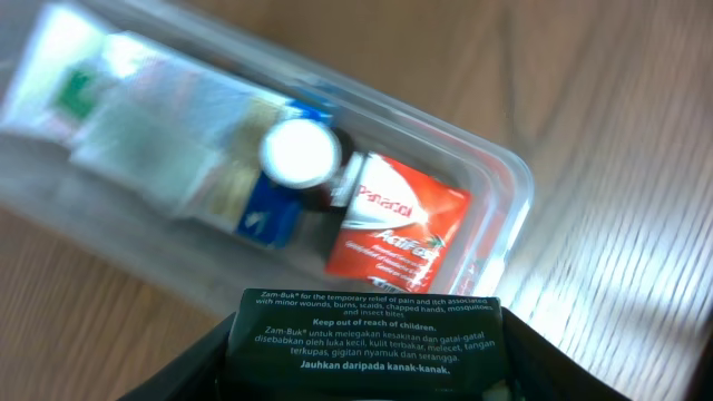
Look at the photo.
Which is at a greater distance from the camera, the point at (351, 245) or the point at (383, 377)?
the point at (351, 245)
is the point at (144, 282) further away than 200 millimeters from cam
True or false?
true
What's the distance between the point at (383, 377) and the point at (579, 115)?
264 millimeters
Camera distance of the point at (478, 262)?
263 millimeters
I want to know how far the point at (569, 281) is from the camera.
256 millimeters
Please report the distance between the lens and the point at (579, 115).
256 millimeters
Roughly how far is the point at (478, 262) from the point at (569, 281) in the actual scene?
65 millimeters
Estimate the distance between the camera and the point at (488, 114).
264 millimeters
